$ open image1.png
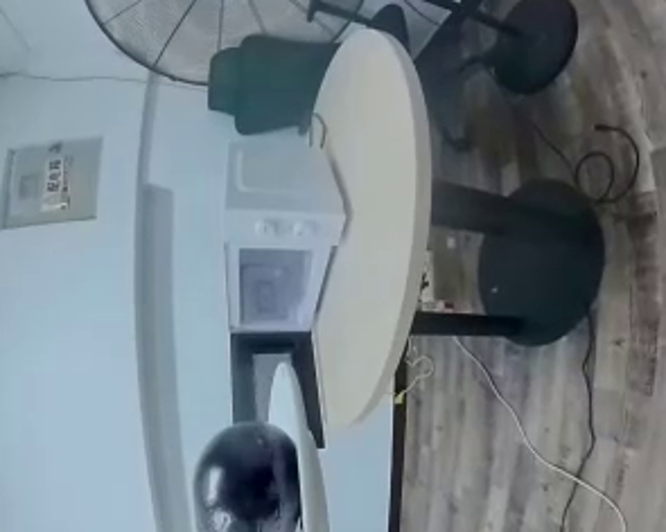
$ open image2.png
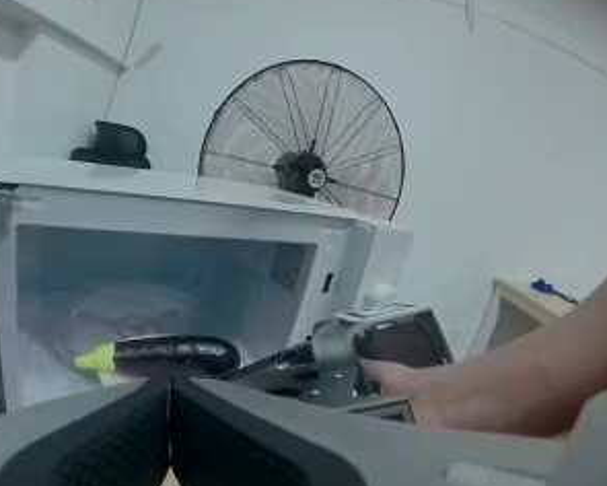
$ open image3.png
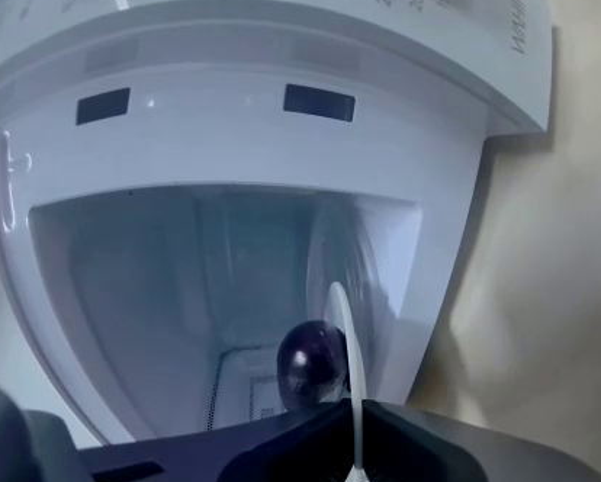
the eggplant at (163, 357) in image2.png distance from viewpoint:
27.3 centimeters
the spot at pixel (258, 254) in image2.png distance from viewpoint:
42.6 centimeters
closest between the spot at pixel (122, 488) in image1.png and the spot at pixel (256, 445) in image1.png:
The spot at pixel (256, 445) in image1.png
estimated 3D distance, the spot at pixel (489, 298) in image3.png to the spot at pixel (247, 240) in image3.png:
32.8 centimeters
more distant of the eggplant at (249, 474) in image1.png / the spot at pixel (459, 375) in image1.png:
The spot at pixel (459, 375) in image1.png
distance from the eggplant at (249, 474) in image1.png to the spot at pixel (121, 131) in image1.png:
202.6 centimeters
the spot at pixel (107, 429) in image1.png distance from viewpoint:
131.5 centimeters
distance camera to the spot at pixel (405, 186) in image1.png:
50.3 centimeters
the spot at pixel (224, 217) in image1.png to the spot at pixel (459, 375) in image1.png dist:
128.1 centimeters
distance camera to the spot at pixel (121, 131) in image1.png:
163.6 centimeters
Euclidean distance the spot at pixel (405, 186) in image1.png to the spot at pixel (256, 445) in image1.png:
45.8 centimeters
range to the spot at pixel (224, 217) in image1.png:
65.7 centimeters
